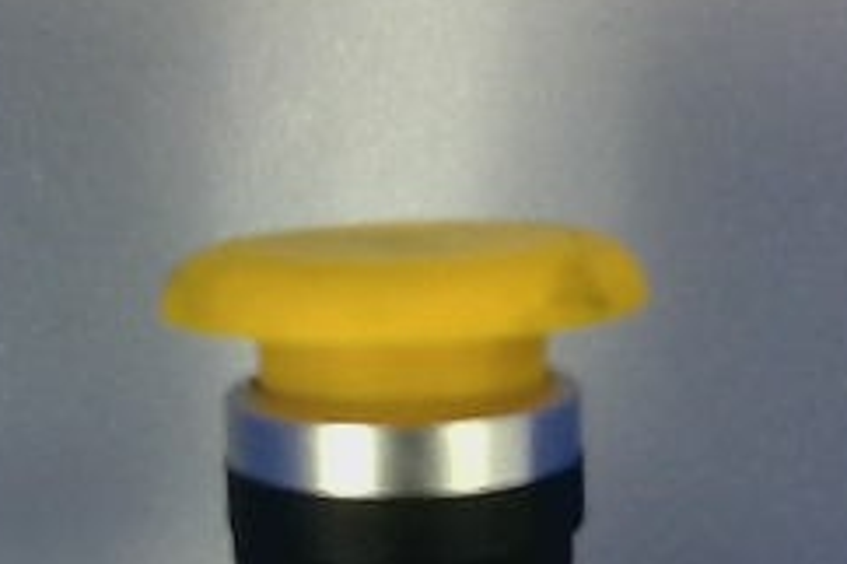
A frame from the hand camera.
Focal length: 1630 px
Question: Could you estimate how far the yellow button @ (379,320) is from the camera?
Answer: That's 124 mm.

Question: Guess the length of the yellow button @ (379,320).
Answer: It's 36 mm long.

